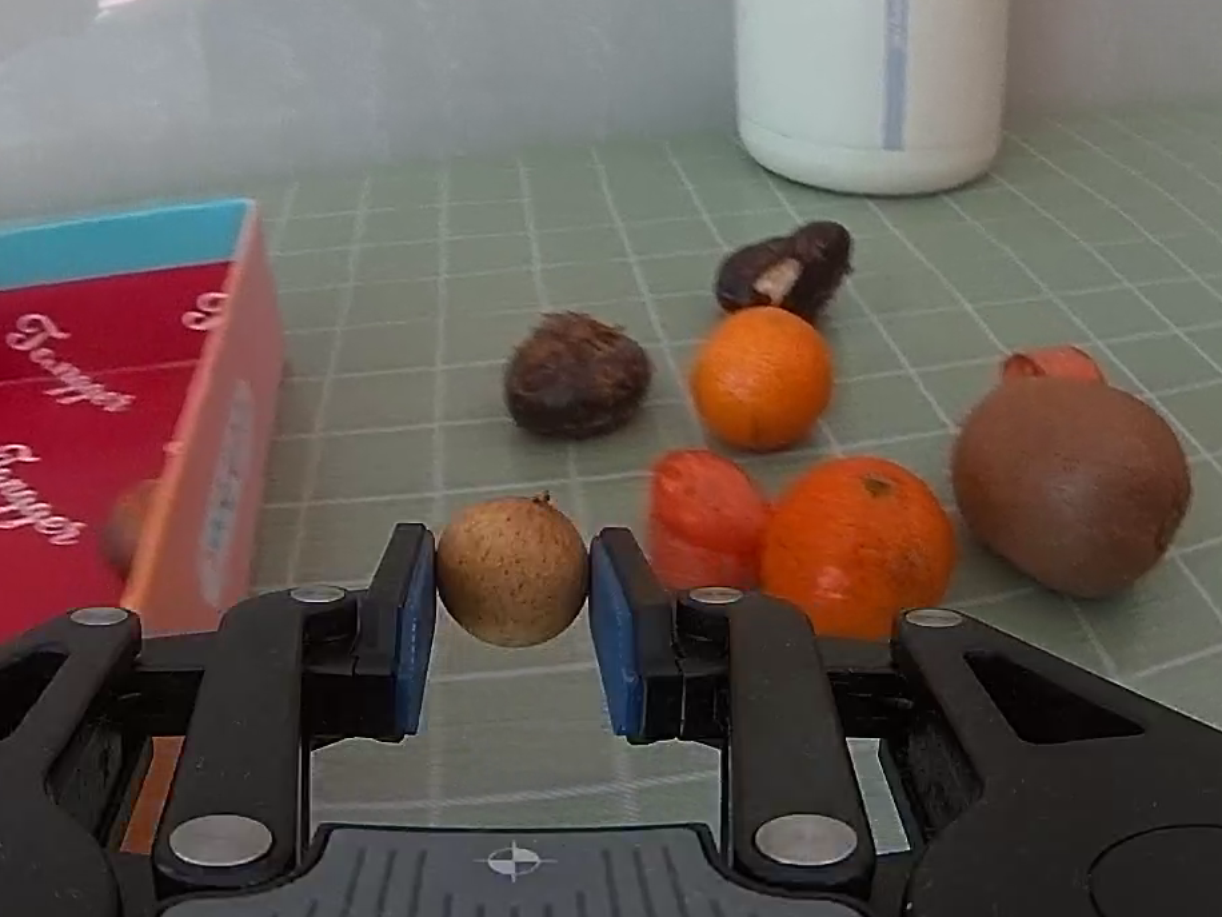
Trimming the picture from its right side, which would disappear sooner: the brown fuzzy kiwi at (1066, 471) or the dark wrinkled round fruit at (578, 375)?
The brown fuzzy kiwi

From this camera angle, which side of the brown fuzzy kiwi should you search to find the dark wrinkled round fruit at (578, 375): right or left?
Left

